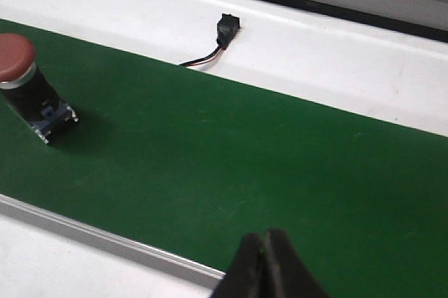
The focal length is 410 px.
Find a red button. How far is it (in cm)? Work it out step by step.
Location: (14, 48)
Edges: (15, 34), (15, 79)
Size in the image = 79 - 34 = 45 px
Physical size ~ 2.8 cm
Depth = focal length * physical size / size in the image = 410 * 2.8 / 45 = 25.5 cm
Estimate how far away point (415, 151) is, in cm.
30.2
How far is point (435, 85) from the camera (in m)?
0.417
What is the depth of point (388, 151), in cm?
30.3
